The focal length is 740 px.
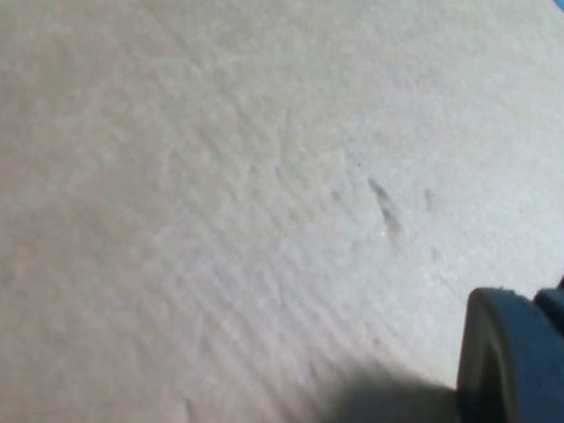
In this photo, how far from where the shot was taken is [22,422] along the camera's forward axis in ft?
0.262

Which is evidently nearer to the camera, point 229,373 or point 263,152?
point 229,373

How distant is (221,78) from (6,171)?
0.145 feet

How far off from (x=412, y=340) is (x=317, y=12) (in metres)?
0.072

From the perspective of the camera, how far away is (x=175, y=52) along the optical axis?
0.124m

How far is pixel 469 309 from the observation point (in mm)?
116

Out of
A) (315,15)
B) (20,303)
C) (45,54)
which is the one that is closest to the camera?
(20,303)

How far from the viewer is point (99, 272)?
0.094 meters

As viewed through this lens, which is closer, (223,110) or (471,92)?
(223,110)

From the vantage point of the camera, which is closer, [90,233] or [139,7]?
[90,233]

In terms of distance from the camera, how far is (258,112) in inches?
4.98

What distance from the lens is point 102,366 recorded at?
0.088 meters

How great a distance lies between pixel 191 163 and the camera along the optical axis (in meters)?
0.112

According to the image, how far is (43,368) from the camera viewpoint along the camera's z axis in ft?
0.276

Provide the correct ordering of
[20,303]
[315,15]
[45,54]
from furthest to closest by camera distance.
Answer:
[315,15], [45,54], [20,303]

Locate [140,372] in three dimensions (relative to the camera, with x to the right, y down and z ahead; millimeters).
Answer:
(-17, 20, 90)

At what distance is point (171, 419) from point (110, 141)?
0.041 metres

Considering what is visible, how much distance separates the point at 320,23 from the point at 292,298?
0.219 feet

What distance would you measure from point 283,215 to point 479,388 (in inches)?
1.50

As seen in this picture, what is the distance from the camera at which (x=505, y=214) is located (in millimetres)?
150

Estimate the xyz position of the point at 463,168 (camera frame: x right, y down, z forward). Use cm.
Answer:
(3.6, -0.9, 15.1)

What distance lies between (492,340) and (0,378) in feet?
0.205

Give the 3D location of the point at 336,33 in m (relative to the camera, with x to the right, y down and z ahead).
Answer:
(0.011, -0.037, 0.152)
